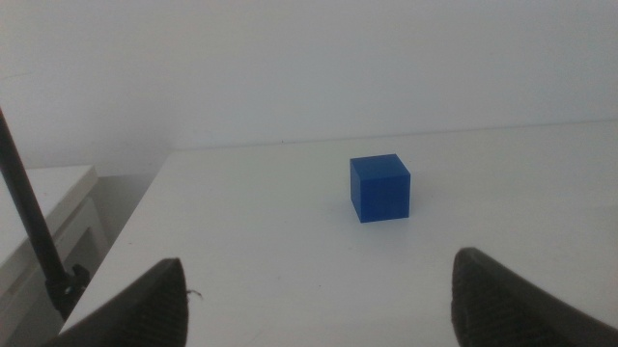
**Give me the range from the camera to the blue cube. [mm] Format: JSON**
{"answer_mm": 425}

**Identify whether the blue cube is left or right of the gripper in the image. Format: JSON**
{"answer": "right"}

